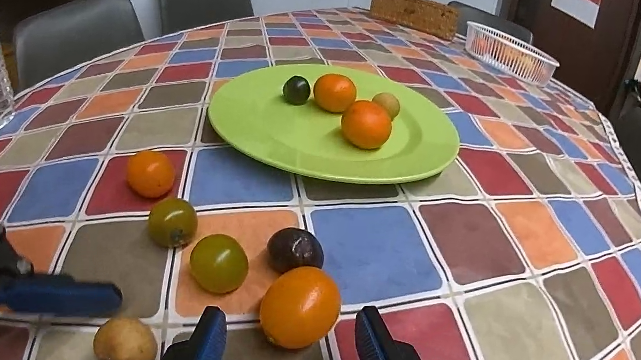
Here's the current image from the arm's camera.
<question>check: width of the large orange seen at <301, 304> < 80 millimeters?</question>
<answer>yes</answer>
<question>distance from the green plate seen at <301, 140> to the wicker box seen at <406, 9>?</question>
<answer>Roughly 775 millimeters.</answer>
